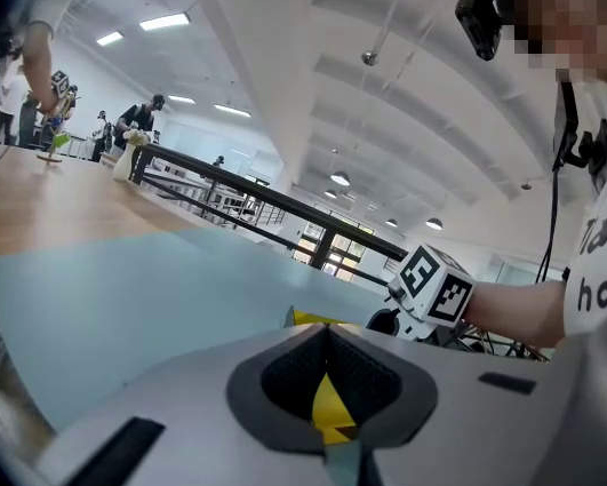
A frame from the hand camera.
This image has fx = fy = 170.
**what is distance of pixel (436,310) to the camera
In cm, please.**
Pixel (436,310) sits about 14.3 cm away.

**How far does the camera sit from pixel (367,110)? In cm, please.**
Close to 287.4 cm.

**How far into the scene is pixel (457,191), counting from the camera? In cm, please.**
Looks like 344.8 cm.

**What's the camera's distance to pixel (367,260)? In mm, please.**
I'd say 7086 mm.

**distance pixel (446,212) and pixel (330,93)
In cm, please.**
The distance is about 470.3 cm.

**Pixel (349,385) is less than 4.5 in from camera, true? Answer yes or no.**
yes

